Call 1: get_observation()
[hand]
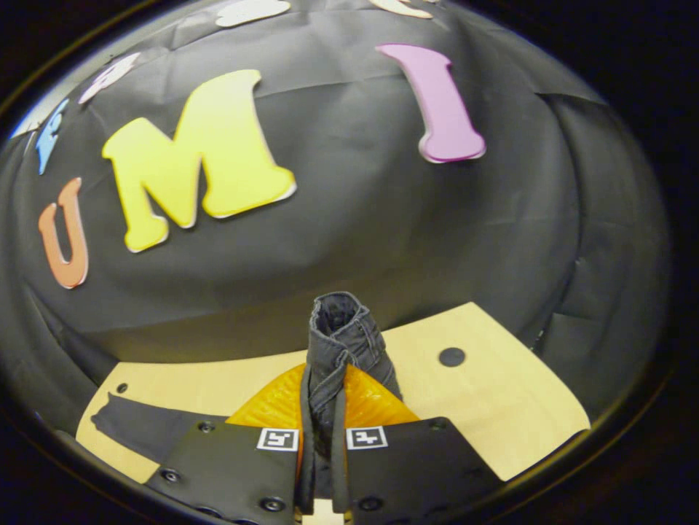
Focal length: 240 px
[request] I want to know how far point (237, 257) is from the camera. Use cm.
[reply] 39.0cm
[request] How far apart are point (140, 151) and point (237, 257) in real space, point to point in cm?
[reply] 36.6cm
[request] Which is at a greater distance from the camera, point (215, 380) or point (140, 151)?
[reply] point (215, 380)
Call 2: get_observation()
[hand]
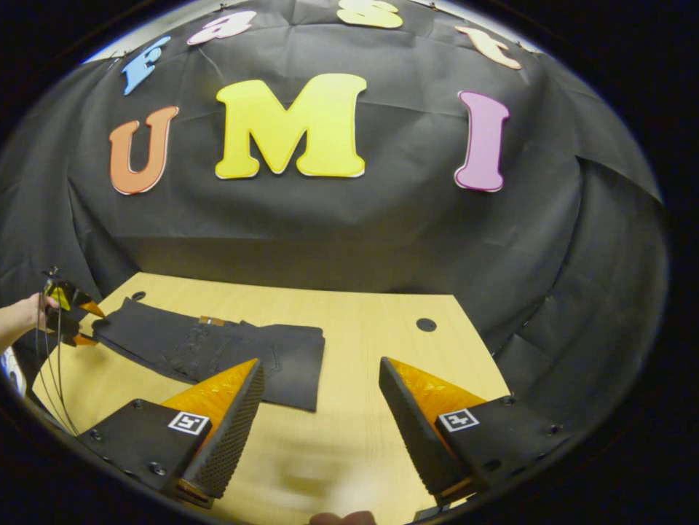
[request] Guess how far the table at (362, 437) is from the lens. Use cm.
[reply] 28.4cm
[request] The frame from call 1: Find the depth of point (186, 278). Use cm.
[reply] 39.1cm
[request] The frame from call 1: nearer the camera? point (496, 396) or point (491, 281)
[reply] point (496, 396)
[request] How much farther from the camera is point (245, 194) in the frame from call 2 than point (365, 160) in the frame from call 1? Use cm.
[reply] 14.9cm
